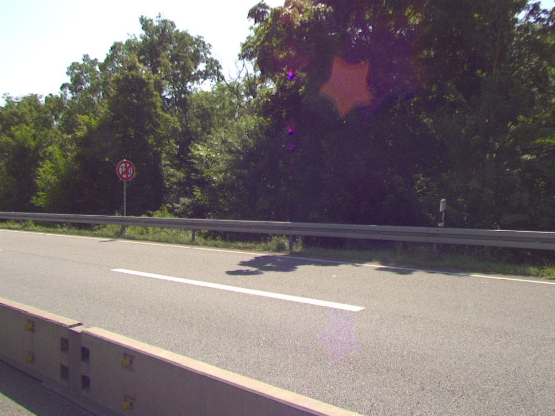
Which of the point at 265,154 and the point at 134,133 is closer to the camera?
the point at 265,154

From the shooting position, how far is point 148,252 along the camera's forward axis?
13.7 metres

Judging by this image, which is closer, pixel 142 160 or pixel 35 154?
pixel 142 160

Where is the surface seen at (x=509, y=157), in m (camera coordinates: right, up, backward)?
(6.48, 1.36, -13.92)

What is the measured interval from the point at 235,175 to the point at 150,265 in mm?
9031

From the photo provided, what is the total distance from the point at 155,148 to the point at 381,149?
61.2ft

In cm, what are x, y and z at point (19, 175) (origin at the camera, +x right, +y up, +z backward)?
(-1807, 220, -3555)

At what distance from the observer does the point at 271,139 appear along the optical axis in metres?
18.4

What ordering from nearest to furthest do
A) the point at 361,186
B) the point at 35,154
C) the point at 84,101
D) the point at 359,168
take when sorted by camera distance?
1. the point at 359,168
2. the point at 361,186
3. the point at 35,154
4. the point at 84,101

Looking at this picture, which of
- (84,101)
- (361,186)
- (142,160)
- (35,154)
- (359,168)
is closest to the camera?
(359,168)

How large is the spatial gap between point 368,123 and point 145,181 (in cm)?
1819

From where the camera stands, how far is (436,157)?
17690 mm

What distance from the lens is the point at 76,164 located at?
2968 centimetres

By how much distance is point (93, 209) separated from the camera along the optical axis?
95.4ft

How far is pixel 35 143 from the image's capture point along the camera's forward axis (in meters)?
35.7

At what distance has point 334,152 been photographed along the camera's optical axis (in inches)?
653

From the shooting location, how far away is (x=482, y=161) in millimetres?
14003

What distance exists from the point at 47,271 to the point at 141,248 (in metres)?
4.51

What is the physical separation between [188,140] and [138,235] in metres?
19.7

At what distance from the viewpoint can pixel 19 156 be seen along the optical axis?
34.7 metres

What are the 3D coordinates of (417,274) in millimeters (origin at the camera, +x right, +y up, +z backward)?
(2599, -1188, -9314)

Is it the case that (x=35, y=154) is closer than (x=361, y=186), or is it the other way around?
(x=361, y=186)

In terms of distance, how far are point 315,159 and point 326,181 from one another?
1960 millimetres
